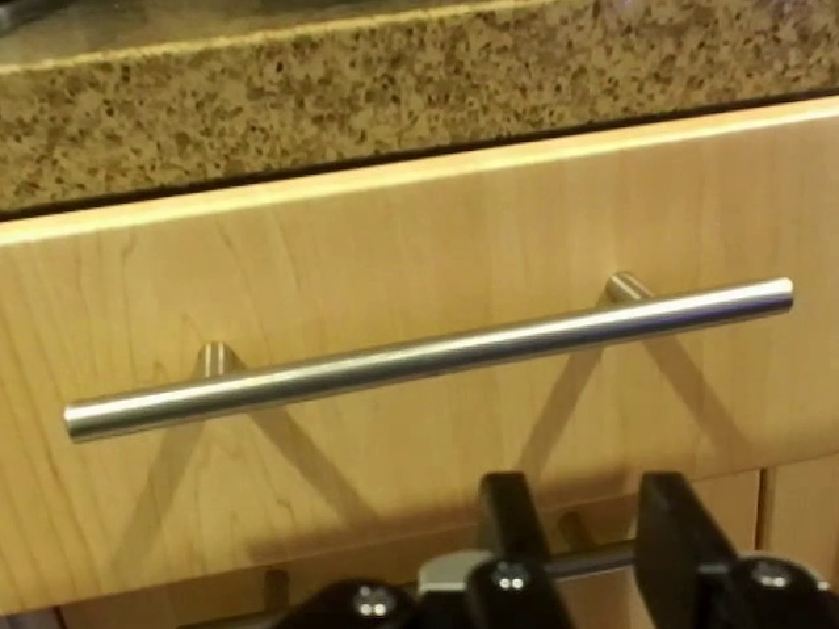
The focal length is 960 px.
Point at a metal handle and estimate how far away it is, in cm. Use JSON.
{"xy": [646, 318], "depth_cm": 27.2}
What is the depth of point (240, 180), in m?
0.293
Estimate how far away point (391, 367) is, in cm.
26.7
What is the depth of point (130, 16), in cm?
40.8
